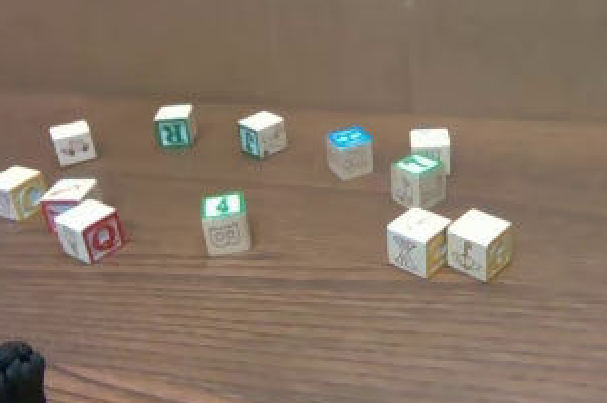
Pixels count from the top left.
Tell me if the whitish cube seen at (x=418, y=228) is wider than 1 centimeter. Yes.
